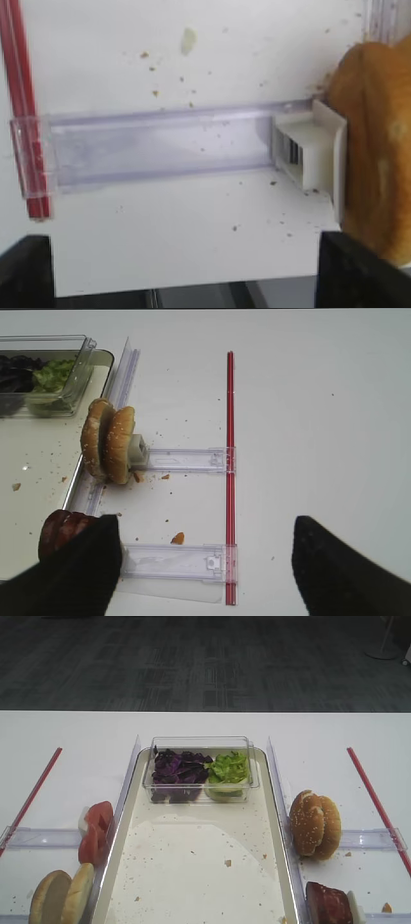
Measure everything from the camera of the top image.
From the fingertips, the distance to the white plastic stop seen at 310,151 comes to 10 cm.
